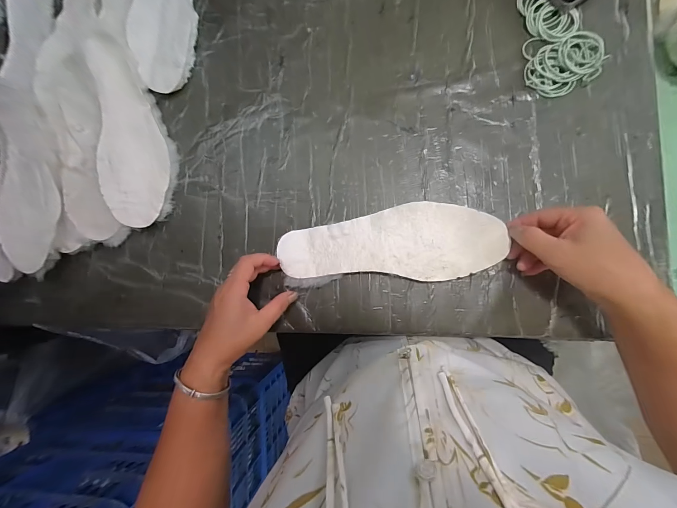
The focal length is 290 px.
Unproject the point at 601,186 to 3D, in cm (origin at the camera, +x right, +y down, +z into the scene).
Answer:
(30.0, -7.7, 32.7)

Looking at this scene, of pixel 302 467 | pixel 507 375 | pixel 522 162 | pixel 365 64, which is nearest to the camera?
pixel 302 467

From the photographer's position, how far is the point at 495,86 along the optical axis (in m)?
0.36

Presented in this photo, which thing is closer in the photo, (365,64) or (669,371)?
(669,371)

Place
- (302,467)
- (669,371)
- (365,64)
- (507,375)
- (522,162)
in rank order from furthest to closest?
(365,64), (522,162), (507,375), (669,371), (302,467)

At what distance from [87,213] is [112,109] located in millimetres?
155

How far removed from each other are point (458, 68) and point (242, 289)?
38.1 cm

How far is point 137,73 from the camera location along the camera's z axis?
41.6cm

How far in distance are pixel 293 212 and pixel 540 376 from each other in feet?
1.14

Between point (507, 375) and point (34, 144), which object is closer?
point (507, 375)

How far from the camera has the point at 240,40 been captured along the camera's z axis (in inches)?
16.78

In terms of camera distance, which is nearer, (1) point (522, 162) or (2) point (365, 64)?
(1) point (522, 162)

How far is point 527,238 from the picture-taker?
0.29 m

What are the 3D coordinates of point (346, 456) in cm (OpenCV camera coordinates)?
(0.6, 15.1, 21.3)

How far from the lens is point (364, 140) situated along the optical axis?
0.38 metres

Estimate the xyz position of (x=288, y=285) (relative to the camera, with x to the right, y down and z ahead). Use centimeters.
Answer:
(-6.4, 4.0, 36.9)

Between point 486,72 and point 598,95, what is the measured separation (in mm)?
127

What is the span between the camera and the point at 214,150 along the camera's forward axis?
41.9 cm

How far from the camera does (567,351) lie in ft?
2.40

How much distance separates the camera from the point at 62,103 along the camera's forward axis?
41.2 centimetres

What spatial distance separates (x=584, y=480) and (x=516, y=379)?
15.7cm

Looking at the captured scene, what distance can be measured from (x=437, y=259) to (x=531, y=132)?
0.625 feet

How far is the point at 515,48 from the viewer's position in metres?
0.35
